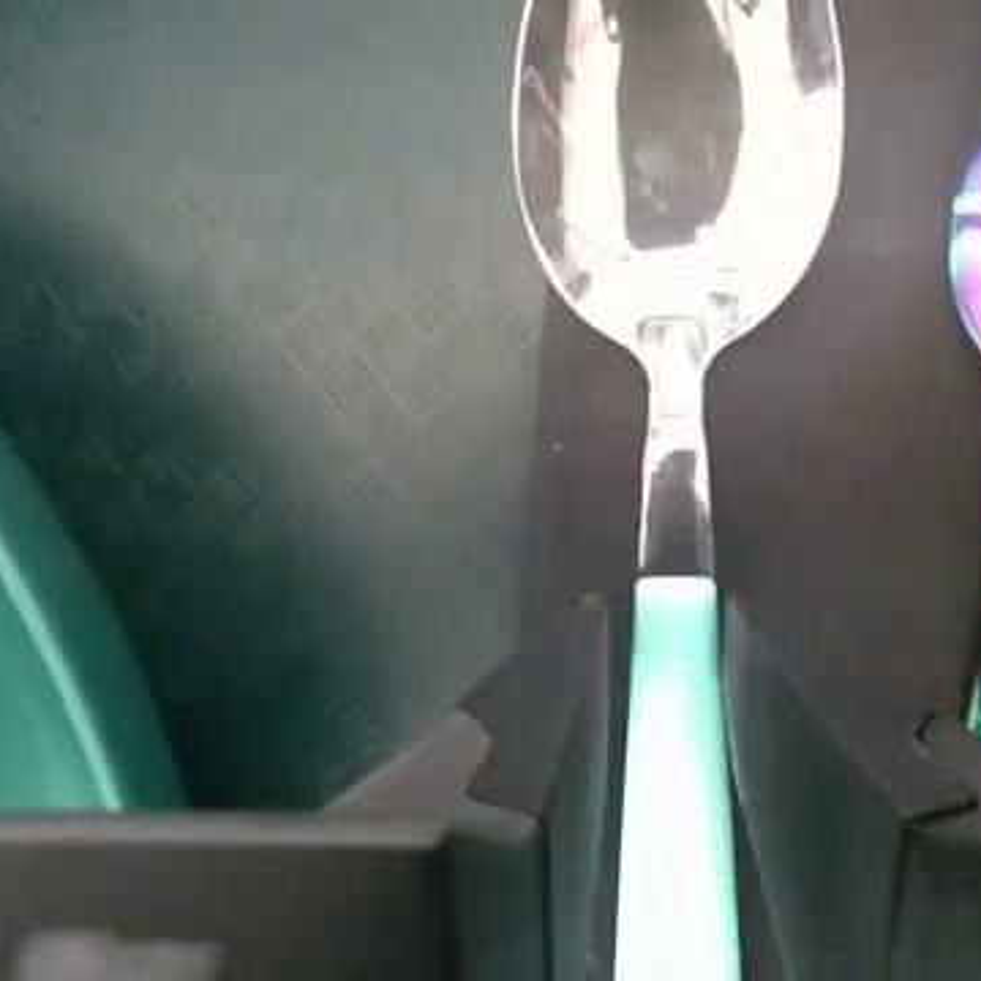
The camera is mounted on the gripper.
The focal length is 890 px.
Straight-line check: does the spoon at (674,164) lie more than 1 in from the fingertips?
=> yes
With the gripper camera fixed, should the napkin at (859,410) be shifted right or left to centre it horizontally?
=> left
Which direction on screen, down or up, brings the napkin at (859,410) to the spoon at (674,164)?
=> up
